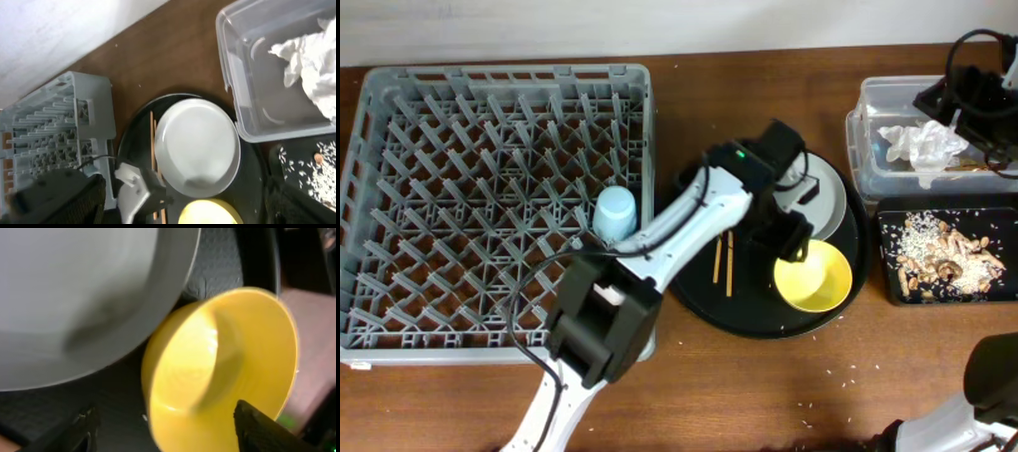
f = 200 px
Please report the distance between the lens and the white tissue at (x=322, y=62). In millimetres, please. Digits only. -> 268
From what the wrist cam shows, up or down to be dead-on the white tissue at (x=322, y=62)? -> up
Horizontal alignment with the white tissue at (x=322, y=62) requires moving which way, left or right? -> right
